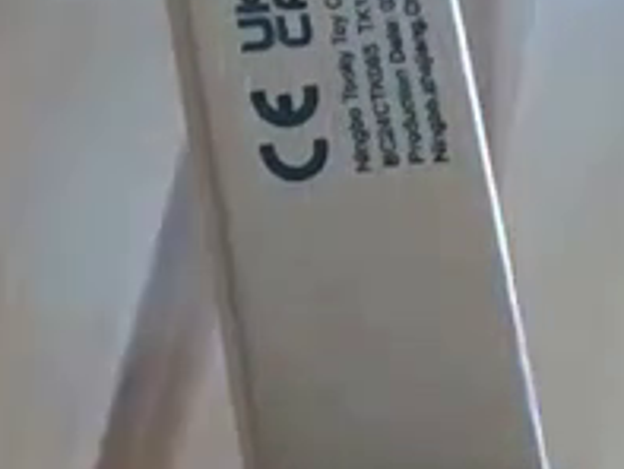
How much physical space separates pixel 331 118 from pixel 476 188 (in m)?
0.017

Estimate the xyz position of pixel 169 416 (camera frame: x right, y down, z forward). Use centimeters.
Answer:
(-3.2, 4.1, 22.5)

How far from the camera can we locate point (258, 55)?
0.109 m

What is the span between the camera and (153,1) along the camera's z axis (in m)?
0.261

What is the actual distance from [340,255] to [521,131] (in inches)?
8.05

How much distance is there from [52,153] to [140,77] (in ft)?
0.102

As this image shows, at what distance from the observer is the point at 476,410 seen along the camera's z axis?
0.101 metres

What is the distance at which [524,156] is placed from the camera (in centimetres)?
29.6

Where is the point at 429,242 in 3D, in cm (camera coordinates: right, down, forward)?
(1.2, 0.1, 10.5)

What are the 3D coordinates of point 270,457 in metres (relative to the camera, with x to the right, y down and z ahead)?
(-0.004, 0.022, 0.100)

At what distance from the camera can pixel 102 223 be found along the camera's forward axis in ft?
0.770

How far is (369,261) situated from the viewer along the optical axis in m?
0.105

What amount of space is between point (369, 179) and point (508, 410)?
27 mm

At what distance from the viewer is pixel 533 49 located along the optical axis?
0.312 m

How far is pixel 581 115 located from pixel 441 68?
214 mm

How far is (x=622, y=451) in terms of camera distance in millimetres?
276

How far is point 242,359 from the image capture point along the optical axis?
0.340 ft
